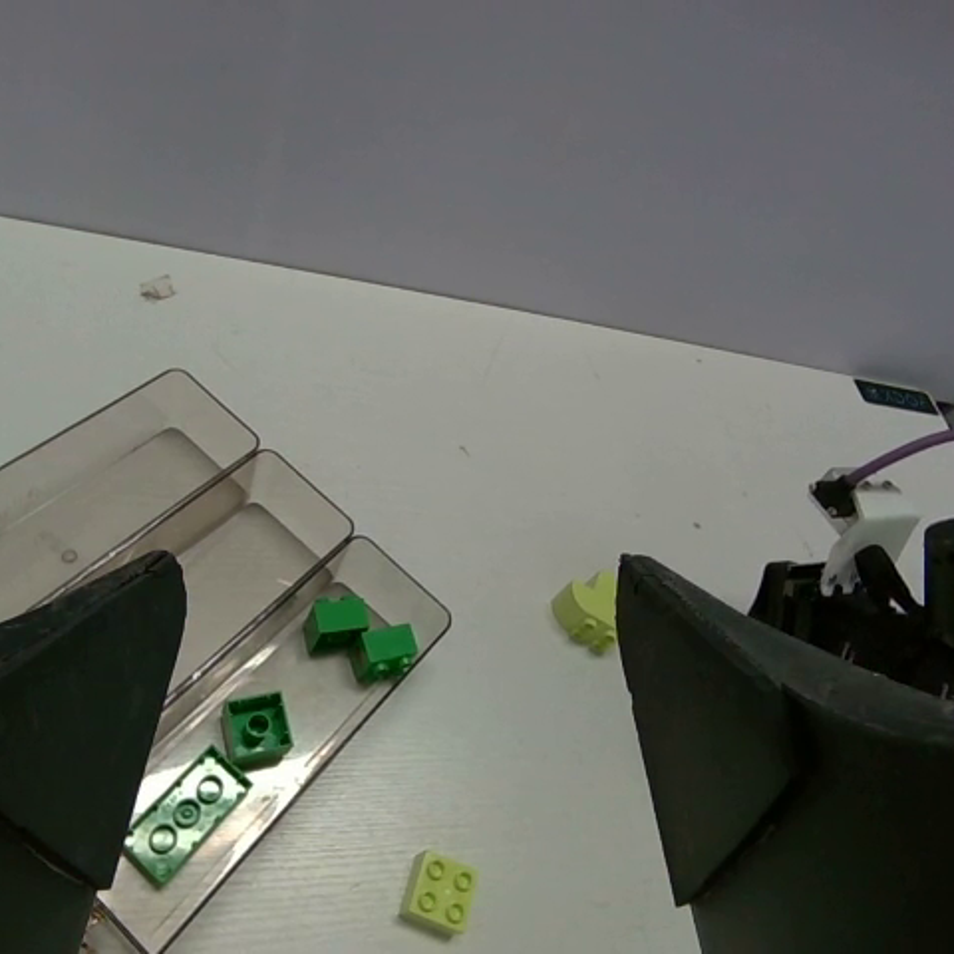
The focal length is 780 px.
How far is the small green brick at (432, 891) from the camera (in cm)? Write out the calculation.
Actual size ≈ 3.5 cm
Edge pixels: (407, 884), (470, 902)
Size in pixels = √((470 - 407)² + (902 - 884)²) = 66 px
Depth = focal length × actual size / size in pixels = 780 × 3.5 / 66 = 41.4 cm
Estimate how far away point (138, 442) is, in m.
0.517
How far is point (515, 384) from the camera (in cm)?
66.6
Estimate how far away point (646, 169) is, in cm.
60.7
